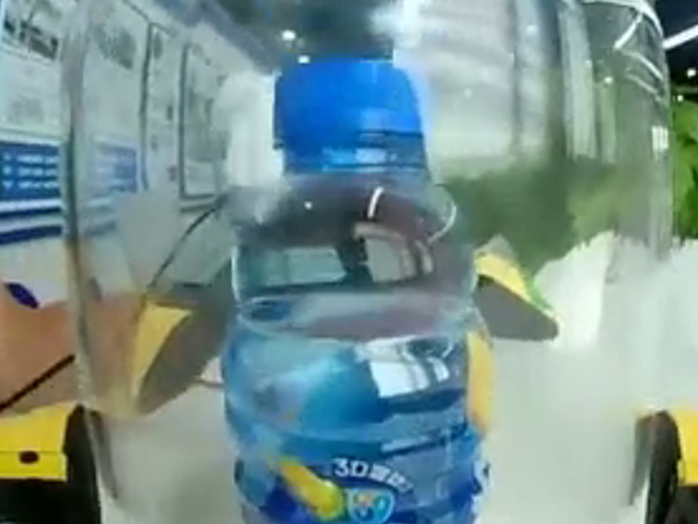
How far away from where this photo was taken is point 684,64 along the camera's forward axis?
13.849 ft

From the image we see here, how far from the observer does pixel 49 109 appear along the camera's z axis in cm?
216.7

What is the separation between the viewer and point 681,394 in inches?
15.92

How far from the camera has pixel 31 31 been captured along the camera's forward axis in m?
1.920

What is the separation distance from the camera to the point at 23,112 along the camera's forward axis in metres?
1.958

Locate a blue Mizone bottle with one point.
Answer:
(361, 472)

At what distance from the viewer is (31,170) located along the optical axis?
206.3 centimetres

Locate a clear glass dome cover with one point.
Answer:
[553,44]
